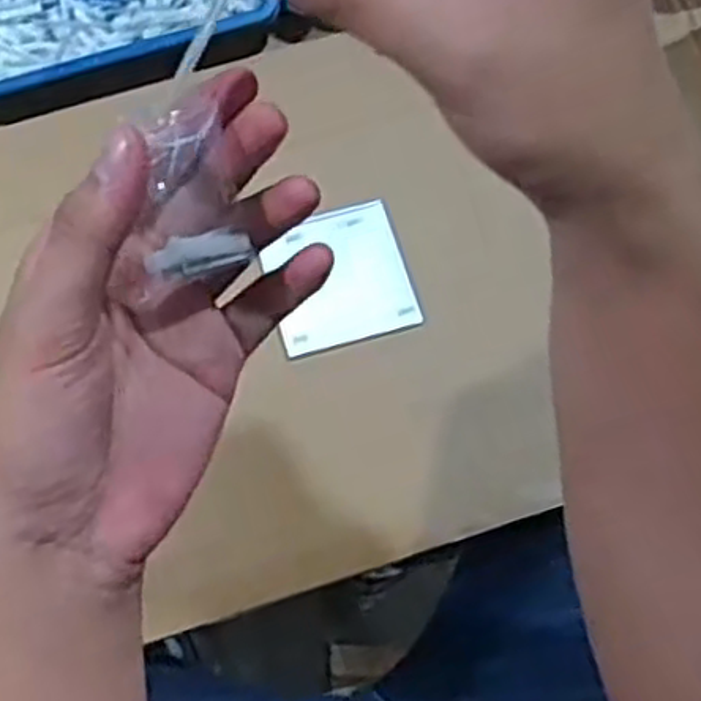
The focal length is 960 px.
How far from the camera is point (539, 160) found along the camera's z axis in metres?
0.258

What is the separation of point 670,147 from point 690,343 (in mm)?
64

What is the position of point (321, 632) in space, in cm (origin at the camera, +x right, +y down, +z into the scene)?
(-4.2, 34.9, 126.5)

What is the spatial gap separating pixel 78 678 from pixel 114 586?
3.6 cm

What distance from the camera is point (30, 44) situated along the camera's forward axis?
2.006 feet

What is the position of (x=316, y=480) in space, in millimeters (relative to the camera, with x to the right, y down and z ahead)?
(-22, 75, 584)

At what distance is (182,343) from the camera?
319 millimetres

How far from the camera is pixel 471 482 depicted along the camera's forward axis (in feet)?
1.884

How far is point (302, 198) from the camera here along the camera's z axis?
0.937 feet

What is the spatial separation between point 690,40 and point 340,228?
27.9 cm

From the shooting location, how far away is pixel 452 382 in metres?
0.587

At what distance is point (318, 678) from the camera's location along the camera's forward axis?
49.35 inches

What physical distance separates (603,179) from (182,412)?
0.152m

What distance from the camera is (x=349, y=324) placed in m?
0.596

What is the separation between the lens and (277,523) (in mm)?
574

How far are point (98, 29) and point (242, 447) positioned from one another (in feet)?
0.972

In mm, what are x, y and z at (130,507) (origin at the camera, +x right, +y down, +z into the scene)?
(-69, 48, 302)
